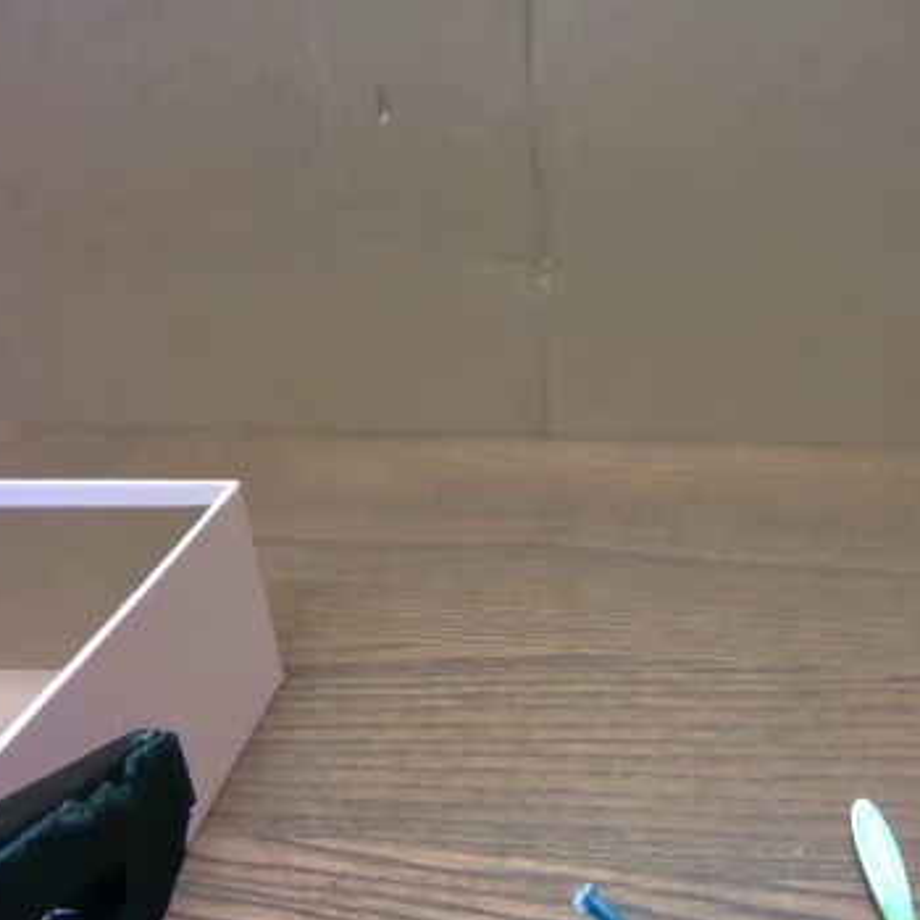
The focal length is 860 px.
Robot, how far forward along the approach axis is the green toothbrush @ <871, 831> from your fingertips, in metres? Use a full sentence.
The approach-axis offset between the TCP and the green toothbrush @ <871, 831> is 0.153 m.
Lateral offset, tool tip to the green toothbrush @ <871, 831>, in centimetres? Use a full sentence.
Lining my fingers up with the green toothbrush @ <871, 831> takes a sideways move of 10.4 cm to the right.
